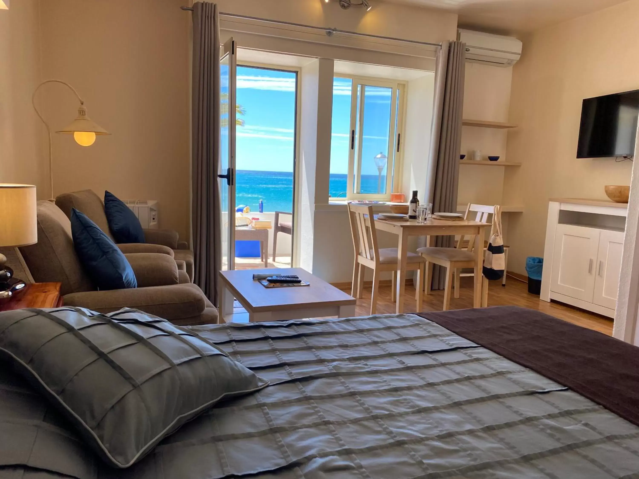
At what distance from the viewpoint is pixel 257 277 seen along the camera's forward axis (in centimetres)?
282

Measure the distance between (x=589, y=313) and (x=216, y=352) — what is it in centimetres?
395

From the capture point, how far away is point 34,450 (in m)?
0.72

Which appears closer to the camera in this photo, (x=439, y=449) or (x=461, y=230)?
(x=439, y=449)

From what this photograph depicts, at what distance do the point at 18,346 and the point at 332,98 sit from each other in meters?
3.81

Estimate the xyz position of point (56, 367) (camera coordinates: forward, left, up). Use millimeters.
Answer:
(835, 475, -231)

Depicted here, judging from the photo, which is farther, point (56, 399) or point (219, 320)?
point (219, 320)

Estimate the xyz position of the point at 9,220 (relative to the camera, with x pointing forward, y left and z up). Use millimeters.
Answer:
(1553, 1043, 65)

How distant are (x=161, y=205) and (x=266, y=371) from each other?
3295mm

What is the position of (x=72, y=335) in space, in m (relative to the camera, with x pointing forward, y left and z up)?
(0.90, 0.48, -0.19)

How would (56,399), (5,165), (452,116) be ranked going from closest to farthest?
(56,399) < (5,165) < (452,116)

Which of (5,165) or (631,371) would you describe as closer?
(631,371)

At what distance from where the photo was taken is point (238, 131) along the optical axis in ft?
32.7

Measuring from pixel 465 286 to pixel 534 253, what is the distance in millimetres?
844

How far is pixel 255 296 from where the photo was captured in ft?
7.89

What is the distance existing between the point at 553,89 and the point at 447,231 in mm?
2461

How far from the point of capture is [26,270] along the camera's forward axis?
1954 millimetres

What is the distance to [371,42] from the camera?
427 centimetres

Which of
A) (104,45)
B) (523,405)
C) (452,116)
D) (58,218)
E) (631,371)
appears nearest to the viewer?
(523,405)

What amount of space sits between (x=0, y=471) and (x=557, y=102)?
210 inches

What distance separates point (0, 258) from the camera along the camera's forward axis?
5.36 ft

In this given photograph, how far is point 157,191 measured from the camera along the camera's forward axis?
419 cm

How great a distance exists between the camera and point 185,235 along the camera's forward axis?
4.35m
